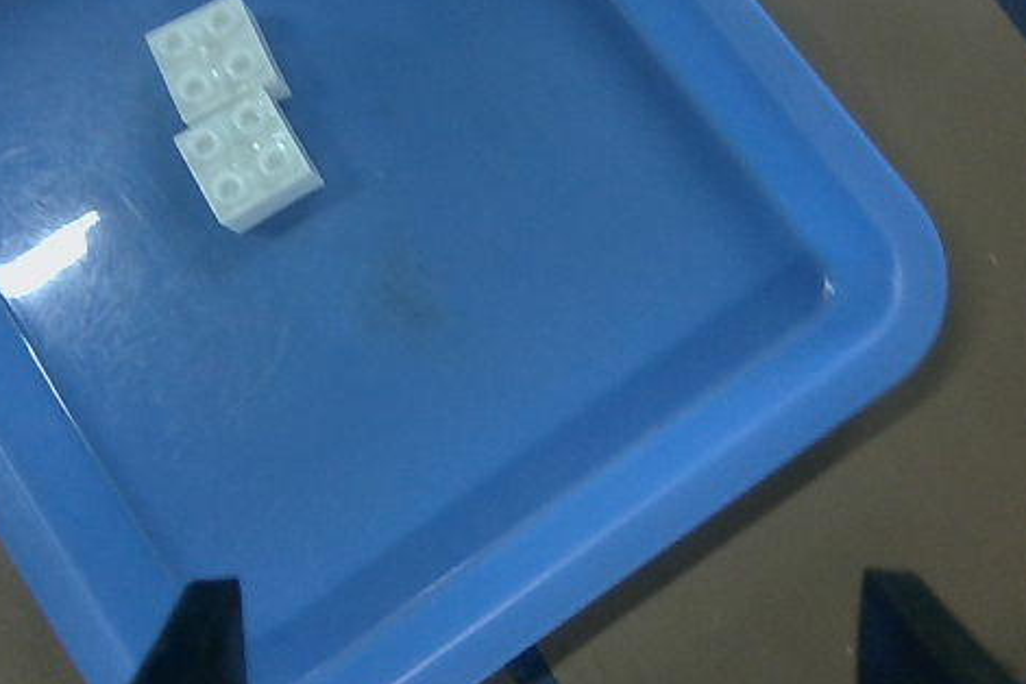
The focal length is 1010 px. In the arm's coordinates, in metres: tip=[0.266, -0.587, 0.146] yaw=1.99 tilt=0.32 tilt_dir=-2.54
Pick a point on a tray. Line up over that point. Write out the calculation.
Tray: pixel (604, 264)
Going straight down, the gripper lands at: (545, 526)
Offset right in the picture ~ 0.022 m
Offset up in the picture ~ 0.078 m
Picture right, in the arm's axes = (cos(yaw), sin(yaw)) = (cos(1.99), sin(1.99)) = (-0.407, 0.913)
Picture up, in the arm's axes = (-sin(yaw), cos(yaw)) = (-0.913, -0.407)
Move = offset right * picture right + offset up * picture up = 0.022 * (-0.407, 0.913) + 0.078 * (-0.913, -0.407) = (-0.080, -0.012) m
Target = tip + move = (0.266, -0.587) + (-0.080, -0.012) = (0.186, -0.599) m
Length of the move = sqrt((-0.080)**2 + (-0.012)**2) = 0.081 m
Lined up to begin with (within 0.02 m)? 0.081 >= 0.02, so no
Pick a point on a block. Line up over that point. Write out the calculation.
Block: pixel (245, 157)
Going straight down, the gripper lands at: (545, 526)
Offset right in the picture ~ -0.087 m
Offset up in the picture ~ 0.111 m
Picture right, in the arm's axes = (cos(yaw), sin(yaw)) = (cos(1.99), sin(1.99)) = (-0.407, 0.913)
Picture up, in the arm's axes = (-sin(yaw), cos(yaw)) = (-0.913, -0.407)
Move = offset right * picture right + offset up * picture up = -0.087 * (-0.407, 0.913) + 0.111 * (-0.913, -0.407) = (-0.066, -0.125) m
Target = tip + move = (0.266, -0.587) + (-0.066, -0.125) = (0.200, -0.712) m
Length of the move = sqrt((-0.066)**2 + (-0.125)**2) = 0.141 m
Lined up to begin with (within 0.02 m)? 0.141 >= 0.02, so no
